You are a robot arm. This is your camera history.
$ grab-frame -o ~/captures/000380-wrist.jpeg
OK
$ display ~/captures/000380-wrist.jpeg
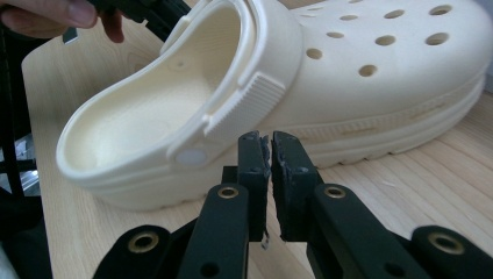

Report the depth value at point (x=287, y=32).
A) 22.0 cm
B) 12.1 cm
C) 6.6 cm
B)

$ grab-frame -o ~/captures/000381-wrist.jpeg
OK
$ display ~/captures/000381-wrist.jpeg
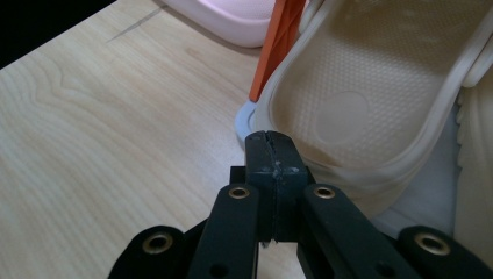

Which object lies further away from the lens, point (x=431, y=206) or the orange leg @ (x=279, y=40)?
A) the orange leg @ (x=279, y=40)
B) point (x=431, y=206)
A)

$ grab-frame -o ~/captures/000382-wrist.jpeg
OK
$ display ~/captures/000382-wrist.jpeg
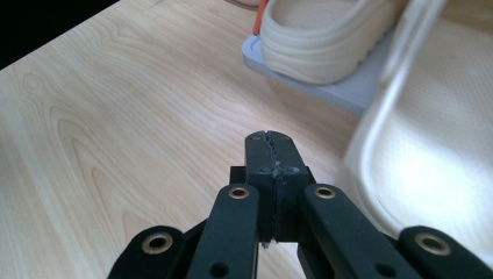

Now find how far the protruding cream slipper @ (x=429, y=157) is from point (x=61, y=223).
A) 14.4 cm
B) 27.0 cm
B)

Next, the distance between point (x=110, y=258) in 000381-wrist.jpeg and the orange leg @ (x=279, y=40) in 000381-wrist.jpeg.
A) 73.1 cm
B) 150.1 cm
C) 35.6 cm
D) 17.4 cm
D)

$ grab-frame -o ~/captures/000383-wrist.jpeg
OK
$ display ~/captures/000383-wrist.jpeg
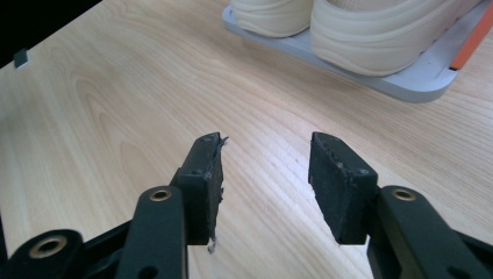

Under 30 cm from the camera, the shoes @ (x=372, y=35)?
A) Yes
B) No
A)

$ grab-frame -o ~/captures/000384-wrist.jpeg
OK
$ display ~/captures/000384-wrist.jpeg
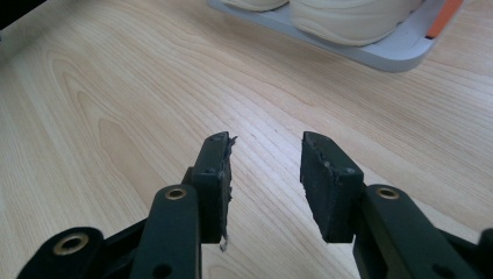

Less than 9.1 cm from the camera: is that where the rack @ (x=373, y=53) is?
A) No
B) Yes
A)

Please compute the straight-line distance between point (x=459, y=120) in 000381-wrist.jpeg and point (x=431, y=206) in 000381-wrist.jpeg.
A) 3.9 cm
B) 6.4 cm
B)

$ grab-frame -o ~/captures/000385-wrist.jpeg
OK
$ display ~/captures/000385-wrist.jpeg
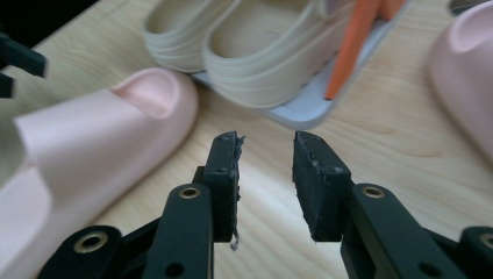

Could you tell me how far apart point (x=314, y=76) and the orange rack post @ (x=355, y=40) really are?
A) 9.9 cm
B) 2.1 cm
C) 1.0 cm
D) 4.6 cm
D)

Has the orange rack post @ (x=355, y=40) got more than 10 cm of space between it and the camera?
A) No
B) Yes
B)

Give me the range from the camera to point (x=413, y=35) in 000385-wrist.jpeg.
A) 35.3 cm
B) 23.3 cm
B)

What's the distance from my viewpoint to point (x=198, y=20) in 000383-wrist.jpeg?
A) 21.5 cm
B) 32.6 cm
B)

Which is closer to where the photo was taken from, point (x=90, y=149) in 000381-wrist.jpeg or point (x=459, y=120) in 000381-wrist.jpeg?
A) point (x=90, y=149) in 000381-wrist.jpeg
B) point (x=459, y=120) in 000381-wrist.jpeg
B)

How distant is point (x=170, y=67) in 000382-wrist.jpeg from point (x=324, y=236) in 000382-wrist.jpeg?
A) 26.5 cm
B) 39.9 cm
A)

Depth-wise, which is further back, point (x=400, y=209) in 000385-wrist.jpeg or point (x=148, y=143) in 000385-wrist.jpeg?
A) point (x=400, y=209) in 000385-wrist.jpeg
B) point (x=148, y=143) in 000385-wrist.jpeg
B)

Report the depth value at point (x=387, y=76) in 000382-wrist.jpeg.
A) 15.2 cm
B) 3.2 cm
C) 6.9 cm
A)

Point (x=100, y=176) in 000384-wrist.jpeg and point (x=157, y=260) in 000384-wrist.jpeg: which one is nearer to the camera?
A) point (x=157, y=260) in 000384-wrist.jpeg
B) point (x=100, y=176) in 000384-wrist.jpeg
A)

